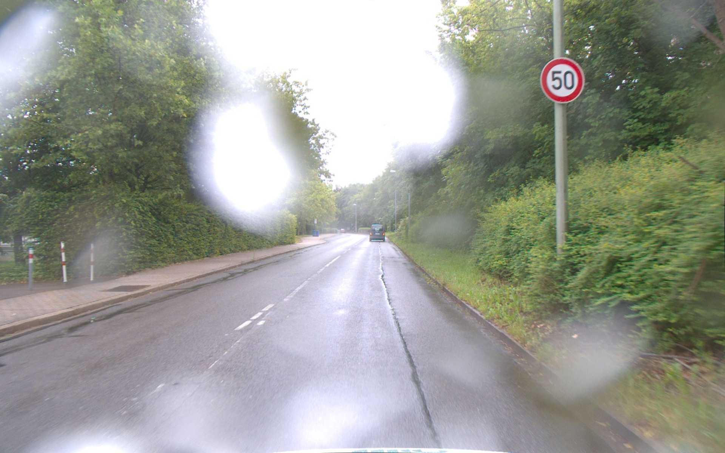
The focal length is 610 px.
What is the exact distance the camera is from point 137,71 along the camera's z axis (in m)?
17.0

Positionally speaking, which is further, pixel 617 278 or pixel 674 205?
pixel 617 278

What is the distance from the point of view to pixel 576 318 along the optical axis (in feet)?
25.1

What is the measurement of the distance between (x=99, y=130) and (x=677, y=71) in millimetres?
16117

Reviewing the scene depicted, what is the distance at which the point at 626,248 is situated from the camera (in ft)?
21.7

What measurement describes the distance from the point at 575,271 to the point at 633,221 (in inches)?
53.2

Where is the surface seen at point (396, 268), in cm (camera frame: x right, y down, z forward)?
(99, 155, 2167)

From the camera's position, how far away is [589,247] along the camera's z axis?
6.49m

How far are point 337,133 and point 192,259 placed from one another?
1874 cm

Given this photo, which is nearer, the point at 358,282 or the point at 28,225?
the point at 358,282

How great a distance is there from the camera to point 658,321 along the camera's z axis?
590 centimetres

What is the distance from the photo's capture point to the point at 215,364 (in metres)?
6.61

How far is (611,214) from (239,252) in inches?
1070

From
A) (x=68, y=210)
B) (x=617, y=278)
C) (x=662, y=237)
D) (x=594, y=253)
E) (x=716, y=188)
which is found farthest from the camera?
(x=68, y=210)

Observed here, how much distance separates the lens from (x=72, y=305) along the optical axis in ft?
37.7

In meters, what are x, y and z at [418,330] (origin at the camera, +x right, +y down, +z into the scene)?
(0.74, 1.52, 9.08)

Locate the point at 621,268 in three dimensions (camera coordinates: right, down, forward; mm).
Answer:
(2756, 475, 6636)

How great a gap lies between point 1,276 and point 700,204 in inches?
780

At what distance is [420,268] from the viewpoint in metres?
21.2

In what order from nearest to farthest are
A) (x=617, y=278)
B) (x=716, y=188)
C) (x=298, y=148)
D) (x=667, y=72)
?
(x=716, y=188) < (x=617, y=278) < (x=667, y=72) < (x=298, y=148)

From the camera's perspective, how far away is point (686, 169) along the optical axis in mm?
6053

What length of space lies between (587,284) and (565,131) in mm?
12289

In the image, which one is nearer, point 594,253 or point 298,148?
point 594,253
